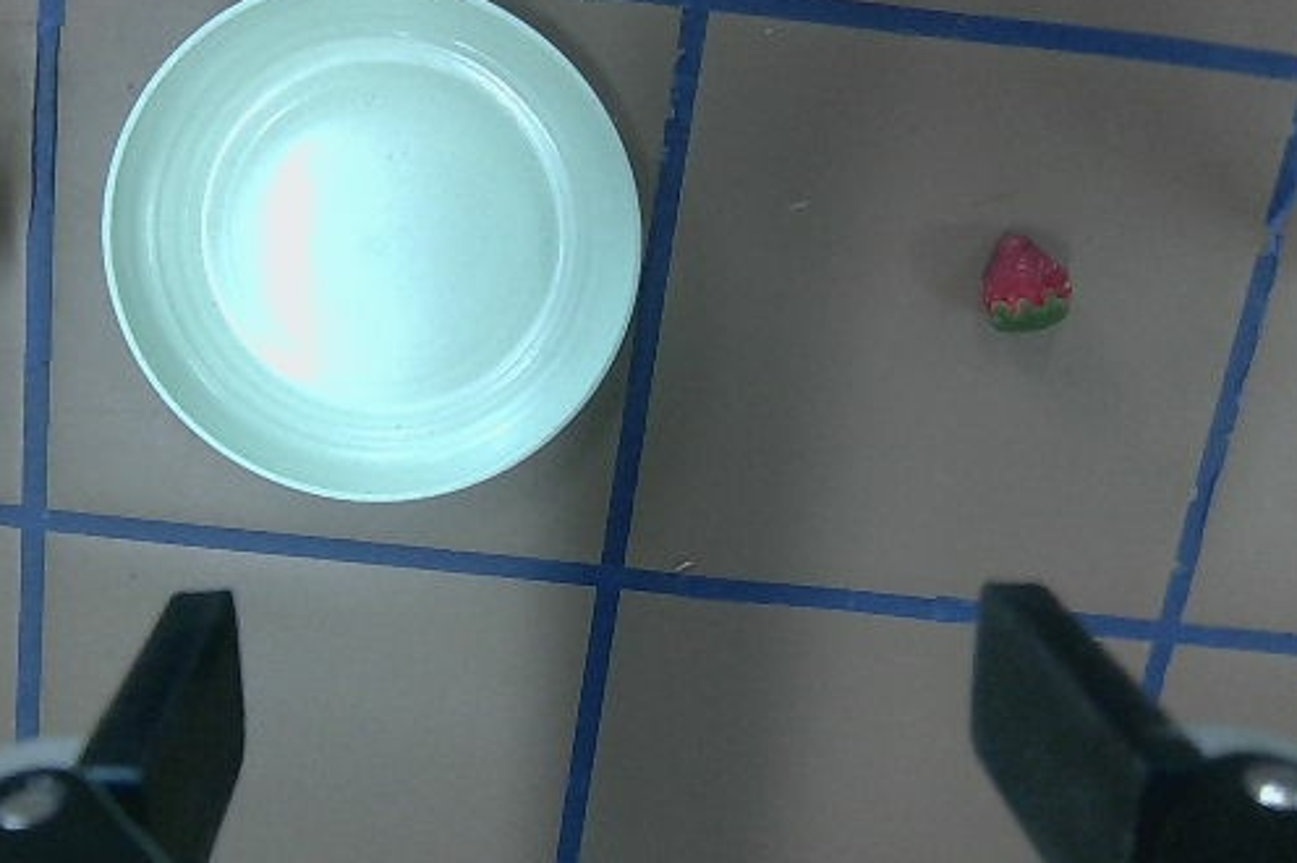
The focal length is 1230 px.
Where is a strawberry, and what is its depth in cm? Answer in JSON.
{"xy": [1028, 286], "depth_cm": 45.2}
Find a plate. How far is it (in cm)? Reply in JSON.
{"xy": [372, 220], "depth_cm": 46.3}
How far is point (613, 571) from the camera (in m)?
0.508
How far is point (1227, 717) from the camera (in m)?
0.529
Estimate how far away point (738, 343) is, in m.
0.484
